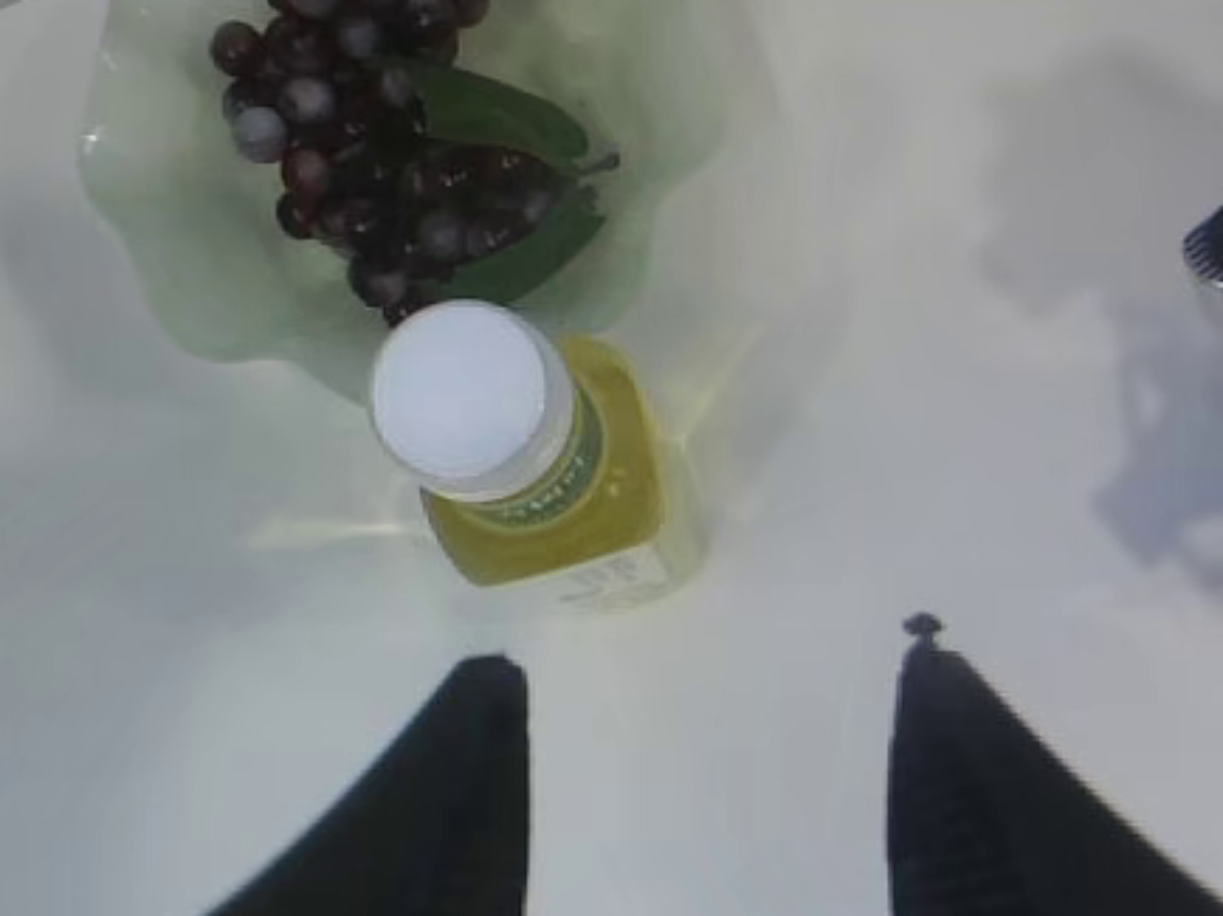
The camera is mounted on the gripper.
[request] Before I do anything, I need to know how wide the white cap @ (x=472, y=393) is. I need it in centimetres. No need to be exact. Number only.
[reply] 4
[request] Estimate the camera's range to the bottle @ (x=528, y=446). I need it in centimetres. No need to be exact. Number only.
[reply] 28
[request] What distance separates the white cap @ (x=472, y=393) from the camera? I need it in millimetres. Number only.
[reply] 284
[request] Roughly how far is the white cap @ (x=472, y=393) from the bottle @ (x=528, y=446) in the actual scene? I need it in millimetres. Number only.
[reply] 16
